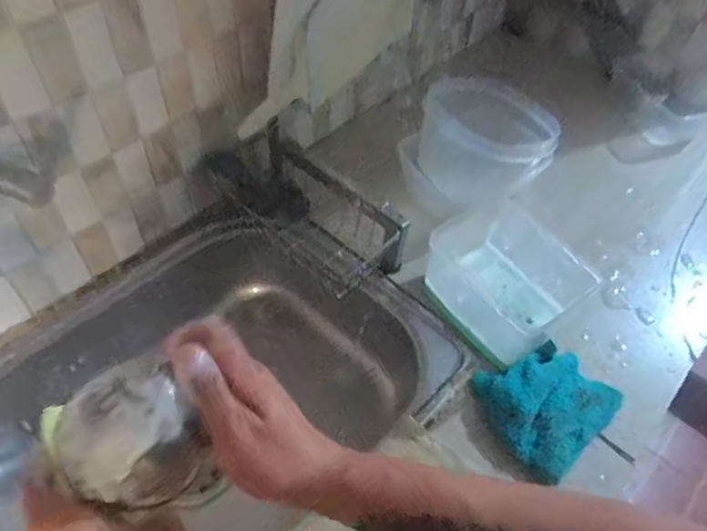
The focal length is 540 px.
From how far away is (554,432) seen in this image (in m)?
0.555

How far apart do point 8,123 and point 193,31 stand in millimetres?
208

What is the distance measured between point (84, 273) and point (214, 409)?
39.7 centimetres

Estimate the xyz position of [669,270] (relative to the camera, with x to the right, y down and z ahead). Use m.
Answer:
(0.418, 0.007, 0.718)

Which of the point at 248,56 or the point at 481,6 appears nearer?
the point at 248,56

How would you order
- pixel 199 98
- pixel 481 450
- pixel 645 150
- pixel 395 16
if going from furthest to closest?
pixel 645 150 → pixel 395 16 → pixel 199 98 → pixel 481 450

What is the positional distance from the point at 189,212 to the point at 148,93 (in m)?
0.170

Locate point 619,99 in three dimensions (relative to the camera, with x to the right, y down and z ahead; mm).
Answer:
(466, -289, 947)

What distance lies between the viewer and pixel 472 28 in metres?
1.052

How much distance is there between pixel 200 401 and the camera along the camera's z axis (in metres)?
0.337

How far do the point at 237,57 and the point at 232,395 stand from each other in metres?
0.455

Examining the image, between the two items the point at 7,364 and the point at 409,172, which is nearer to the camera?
the point at 7,364

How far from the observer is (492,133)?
2.509ft

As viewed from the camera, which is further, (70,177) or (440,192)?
(440,192)

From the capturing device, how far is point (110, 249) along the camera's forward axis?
25.73 inches

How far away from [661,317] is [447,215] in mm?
297

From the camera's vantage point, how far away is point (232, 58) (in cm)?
64.4

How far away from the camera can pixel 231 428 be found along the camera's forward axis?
0.329 m

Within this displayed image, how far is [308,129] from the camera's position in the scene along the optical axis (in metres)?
0.831

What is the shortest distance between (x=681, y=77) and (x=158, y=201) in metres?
0.992

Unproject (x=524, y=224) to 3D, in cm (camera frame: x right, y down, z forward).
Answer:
(20.5, -4.9, 65.1)

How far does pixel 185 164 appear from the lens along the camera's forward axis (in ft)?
2.201

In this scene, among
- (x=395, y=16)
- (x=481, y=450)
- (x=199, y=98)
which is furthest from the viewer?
(x=395, y=16)
